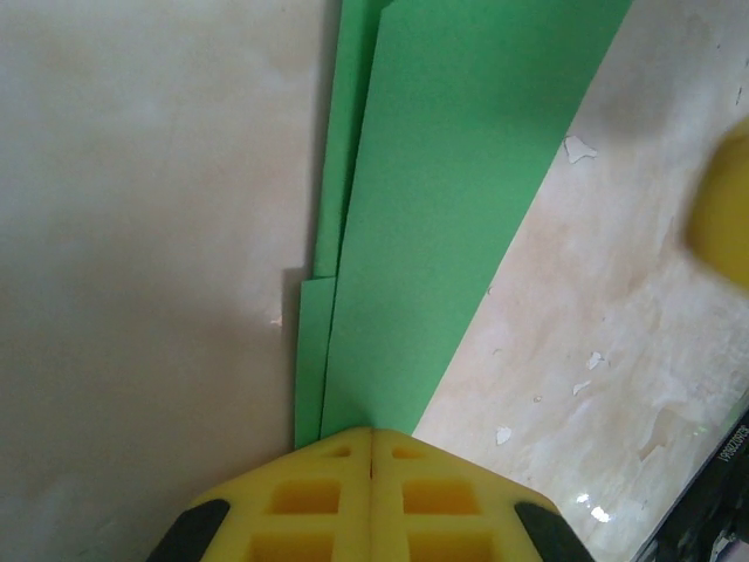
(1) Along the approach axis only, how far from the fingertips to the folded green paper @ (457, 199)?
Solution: 0.017 m
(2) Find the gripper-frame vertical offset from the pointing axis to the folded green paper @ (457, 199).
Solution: up 0.048 m
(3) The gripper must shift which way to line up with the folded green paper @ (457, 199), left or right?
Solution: right
